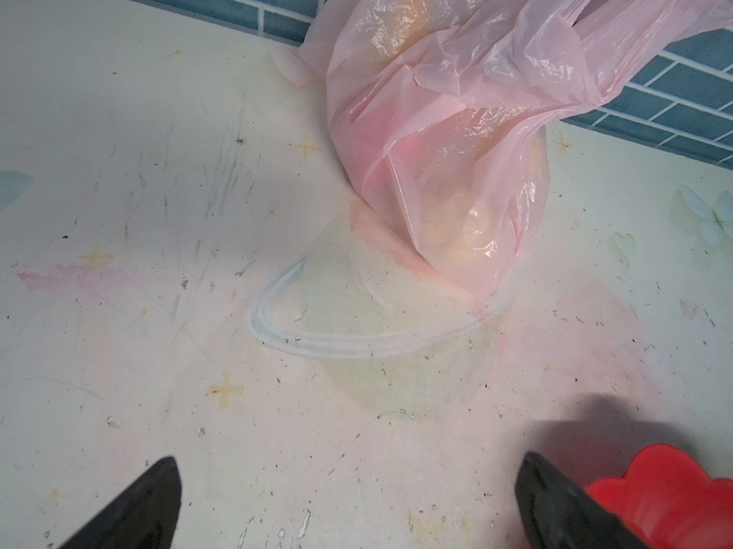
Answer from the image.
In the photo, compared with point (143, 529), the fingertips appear higher.
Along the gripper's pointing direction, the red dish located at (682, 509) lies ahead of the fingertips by 9.4 cm.
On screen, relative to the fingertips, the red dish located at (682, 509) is lower.
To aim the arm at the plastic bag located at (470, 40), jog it 8.8 cm to the right and 11.5 cm up.
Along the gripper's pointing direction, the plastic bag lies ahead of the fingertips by 21.3 cm.
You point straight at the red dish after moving 25.9 cm to the right and 18.0 cm down.
